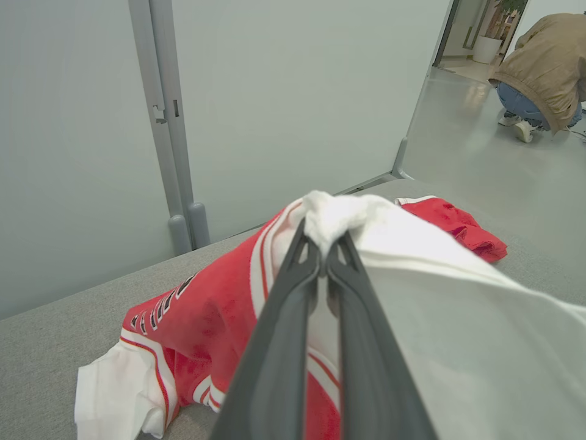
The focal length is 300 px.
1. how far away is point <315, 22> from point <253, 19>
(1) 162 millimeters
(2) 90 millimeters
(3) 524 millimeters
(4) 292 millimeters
1
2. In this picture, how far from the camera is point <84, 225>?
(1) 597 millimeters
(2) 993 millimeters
1
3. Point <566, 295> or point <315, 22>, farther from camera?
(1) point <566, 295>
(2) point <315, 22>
2
